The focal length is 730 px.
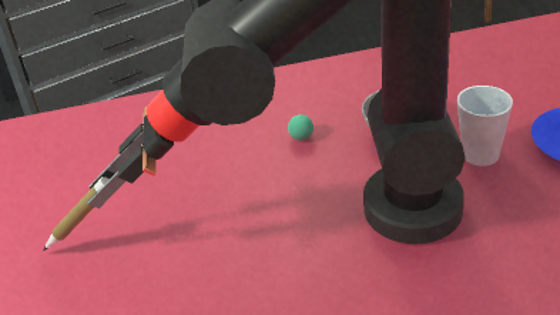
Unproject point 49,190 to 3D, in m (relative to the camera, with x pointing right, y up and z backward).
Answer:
(-0.342, -0.047, -1.108)

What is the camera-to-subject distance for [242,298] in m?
0.91

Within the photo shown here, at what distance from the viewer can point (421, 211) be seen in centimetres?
94.5

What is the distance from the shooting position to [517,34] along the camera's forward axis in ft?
4.36

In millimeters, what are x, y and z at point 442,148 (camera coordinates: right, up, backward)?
(192, 10, -865)

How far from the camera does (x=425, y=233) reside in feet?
3.06

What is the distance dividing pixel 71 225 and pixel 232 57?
1.168ft

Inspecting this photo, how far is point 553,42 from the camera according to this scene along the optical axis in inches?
51.07

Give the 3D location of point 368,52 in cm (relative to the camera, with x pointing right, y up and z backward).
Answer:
(16.2, 19.3, -133.0)

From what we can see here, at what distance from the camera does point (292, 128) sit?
1120mm

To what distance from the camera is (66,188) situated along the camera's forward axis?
3.629 feet

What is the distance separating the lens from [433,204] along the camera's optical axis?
3.116ft

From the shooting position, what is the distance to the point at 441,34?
79.4 centimetres
